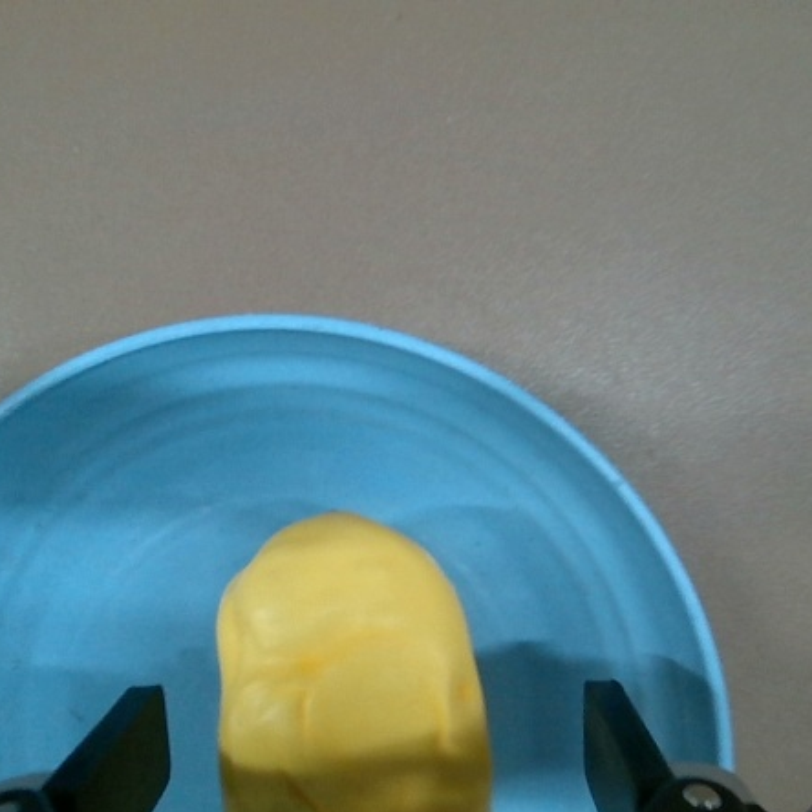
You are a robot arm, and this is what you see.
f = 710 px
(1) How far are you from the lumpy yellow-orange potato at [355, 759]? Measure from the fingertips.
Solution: 4.1 cm.
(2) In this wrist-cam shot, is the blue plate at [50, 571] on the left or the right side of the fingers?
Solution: Left.
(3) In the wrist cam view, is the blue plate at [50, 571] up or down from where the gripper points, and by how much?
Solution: Up: 2.8 cm.
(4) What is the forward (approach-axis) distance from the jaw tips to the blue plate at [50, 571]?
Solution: 0.7 cm.
